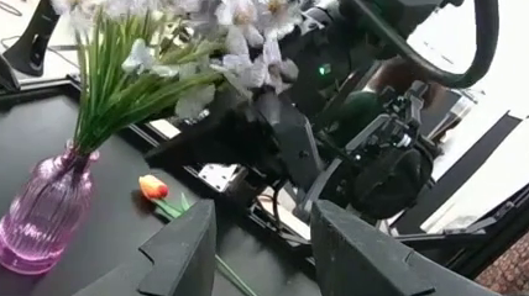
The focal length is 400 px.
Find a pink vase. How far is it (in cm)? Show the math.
Location: (43, 217)
Edge pixels: (20, 191), (78, 225)
Span in the image = sqrt((78 - 20)^2 + (225 - 191)^2) = 67 px
Physical span: about 5.6 cm
Distance from the camera = focal length * physical span / span in the image = 400 * 5.6 / 67 = 33.4 cm
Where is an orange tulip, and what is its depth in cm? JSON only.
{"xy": [152, 186], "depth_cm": 57.6}
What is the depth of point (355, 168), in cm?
203.4
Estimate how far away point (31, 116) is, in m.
0.575
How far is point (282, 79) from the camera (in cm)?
23.8
